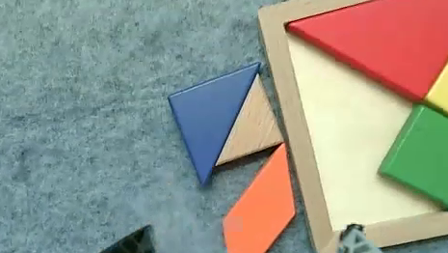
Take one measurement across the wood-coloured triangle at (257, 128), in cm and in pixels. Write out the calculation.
Real size ≈ 2.4 cm
Endpoints: (236, 119), (282, 140)
Size in the image = √((282 - 236)² + (140 - 119)²) = 51 px
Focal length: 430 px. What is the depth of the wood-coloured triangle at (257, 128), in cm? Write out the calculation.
Depth = focal length × real size / size in the image = 430 × 2.4 / 51 = 20.2 cm
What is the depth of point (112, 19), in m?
0.218
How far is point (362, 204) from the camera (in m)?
0.206
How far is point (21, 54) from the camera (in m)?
0.225
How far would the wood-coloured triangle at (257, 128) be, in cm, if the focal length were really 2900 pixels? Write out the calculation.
Depth = focal length × real size / size in the image = 2900 × 2.4 / 51 = 136.5 cm
